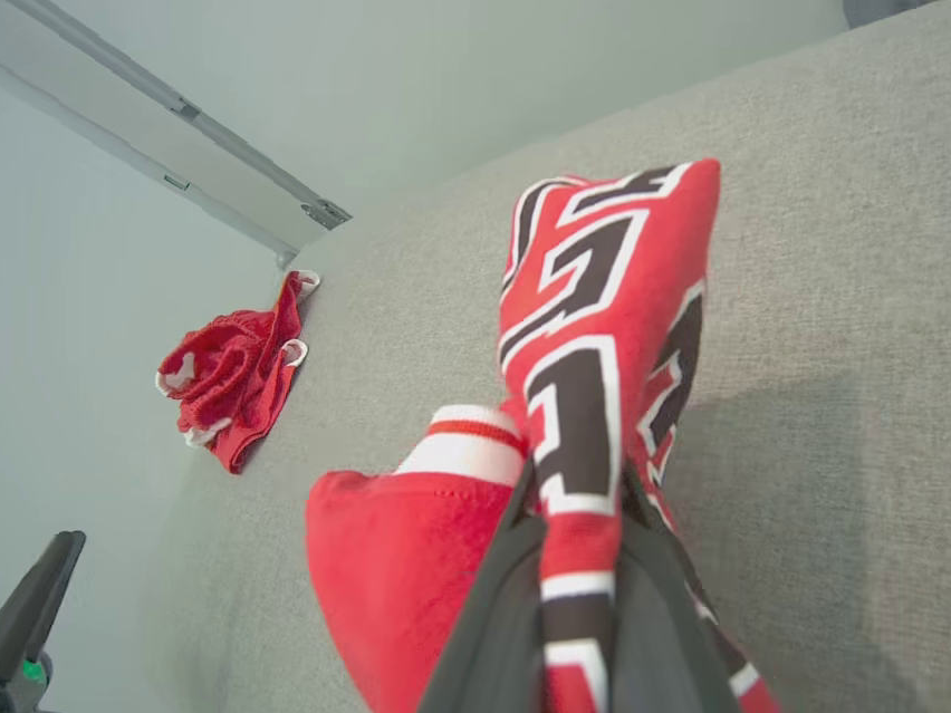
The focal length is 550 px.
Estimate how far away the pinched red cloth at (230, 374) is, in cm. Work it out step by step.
Real size ≈ 18.5 cm
Edges: (185, 439), (304, 271)
Size in pixels = √((304 − 185)² + (439 − 271)²) = 206 px
Distance = focal length × real size / size in pixels = 550 × 18.5 / 206 = 49.4 cm
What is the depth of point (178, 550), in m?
0.53
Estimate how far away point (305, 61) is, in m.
0.74
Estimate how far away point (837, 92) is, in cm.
24.5
